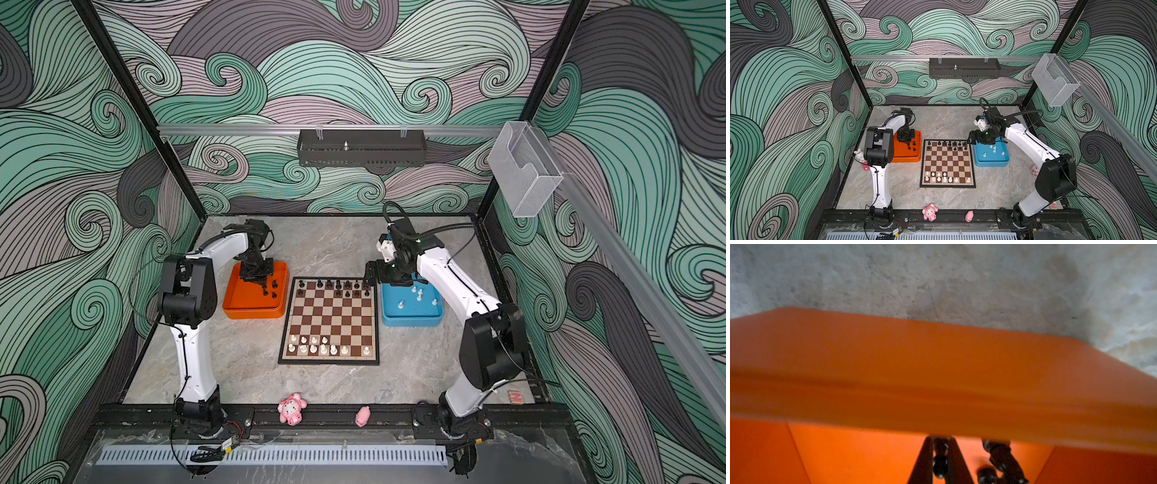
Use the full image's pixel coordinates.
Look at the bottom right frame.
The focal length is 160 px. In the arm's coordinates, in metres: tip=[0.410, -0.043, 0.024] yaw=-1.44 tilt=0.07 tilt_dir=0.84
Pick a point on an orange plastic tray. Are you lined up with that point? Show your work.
Orange plastic tray: pixel (935, 379)
Spot straight below the gripper: (937, 438)
Error right in the picture ≈ 0.000 m
Error up in the picture ≈ 0.064 m
Picture right, in the arm's axes = (cos(yaw), sin(yaw)) = (cos(-1.44), sin(-1.44)) = (0.130, -0.991)
Picture up, in the arm's axes = (-sin(yaw), cos(yaw)) = (0.991, 0.130)
Move = error right × picture right + error up × picture up = 0.000 × (0.130, -0.991) + 0.064 × (0.991, 0.130) = (0.063, 0.008) m
Goal = tip + move = (0.410, -0.043) + (0.063, 0.008) = (0.473, -0.035) m
Length of the move = √(0.063² + 0.008²) = 0.064 m
Lined up (within 0.02 m)? 0.064 ≥ 0.02, so no
